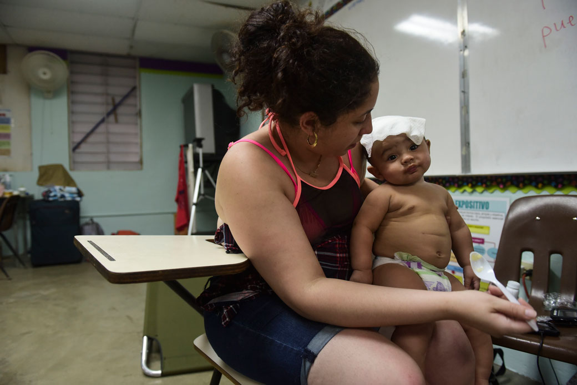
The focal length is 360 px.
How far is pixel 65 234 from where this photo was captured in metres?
4.35

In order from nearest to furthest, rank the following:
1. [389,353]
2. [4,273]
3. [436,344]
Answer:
[389,353], [436,344], [4,273]

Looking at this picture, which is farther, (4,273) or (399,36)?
(4,273)

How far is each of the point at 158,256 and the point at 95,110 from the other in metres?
5.07

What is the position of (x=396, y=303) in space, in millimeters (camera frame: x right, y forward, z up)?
(194, 650, -199)

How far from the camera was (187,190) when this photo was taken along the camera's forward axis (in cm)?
509

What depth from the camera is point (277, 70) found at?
789 millimetres

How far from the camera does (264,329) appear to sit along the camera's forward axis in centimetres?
76

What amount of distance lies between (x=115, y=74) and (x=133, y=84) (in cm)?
26

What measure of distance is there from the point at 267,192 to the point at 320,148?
0.68 ft

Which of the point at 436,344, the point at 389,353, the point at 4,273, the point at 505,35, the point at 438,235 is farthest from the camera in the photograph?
the point at 4,273

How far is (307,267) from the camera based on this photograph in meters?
0.72

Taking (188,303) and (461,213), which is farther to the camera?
(461,213)

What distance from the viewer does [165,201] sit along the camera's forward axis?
5352 millimetres

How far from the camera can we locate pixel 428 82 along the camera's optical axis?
194 cm

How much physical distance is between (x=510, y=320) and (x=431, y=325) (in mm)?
239

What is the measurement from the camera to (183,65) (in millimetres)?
5414

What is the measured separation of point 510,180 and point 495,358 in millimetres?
849

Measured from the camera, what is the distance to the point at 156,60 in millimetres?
5258

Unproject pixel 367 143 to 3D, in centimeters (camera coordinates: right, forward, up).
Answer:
(24, 109, 15)

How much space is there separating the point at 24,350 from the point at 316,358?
7.17 ft

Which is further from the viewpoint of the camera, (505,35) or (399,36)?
(399,36)

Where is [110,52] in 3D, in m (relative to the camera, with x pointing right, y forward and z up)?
(-2.44, 4.98, 1.92)
